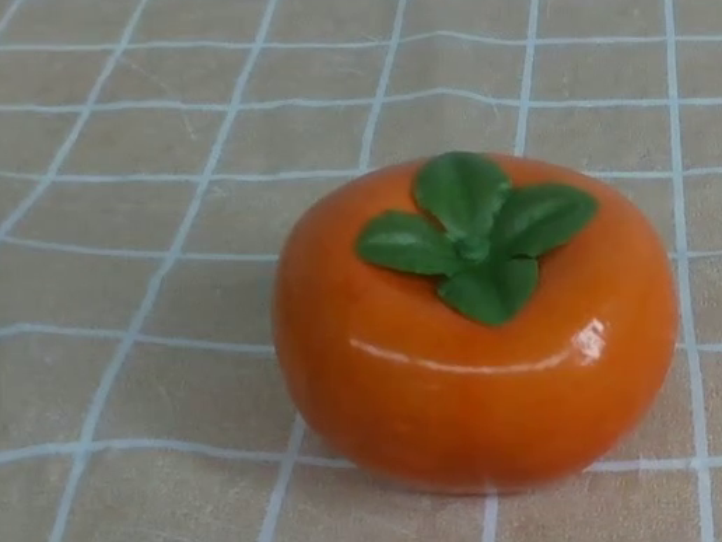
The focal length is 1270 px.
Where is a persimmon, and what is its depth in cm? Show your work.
Location: (476, 294)
Endpoints: (272, 322), (677, 322)
Size in the image = 677 - 272 = 405 px
Real size ≈ 8.8 cm
Depth = focal length * real size / size in the image = 1270 * 8.8 / 405 = 27.6 cm
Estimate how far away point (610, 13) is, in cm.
45.9
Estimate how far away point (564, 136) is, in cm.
40.2
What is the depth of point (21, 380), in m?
0.325
